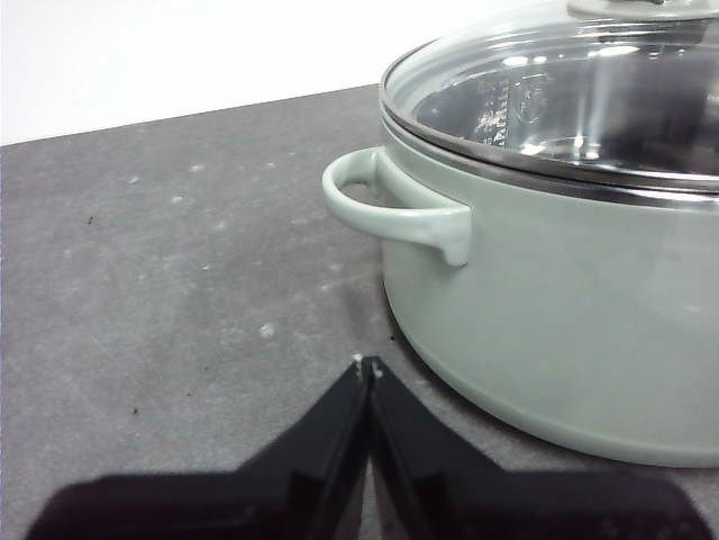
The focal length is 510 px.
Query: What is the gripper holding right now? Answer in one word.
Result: Nothing
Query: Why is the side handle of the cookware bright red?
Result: The side handle isn't red; it is a pale greenish white, like the body.
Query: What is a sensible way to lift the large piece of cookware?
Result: Use both side handles, keeping it level
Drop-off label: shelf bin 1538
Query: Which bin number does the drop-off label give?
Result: Shelf bin 1538
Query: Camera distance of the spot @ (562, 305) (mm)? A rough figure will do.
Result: 177
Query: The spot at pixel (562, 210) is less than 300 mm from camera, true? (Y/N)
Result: Y.
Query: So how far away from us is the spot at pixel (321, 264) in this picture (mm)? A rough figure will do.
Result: 381
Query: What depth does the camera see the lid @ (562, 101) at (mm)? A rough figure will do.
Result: 329
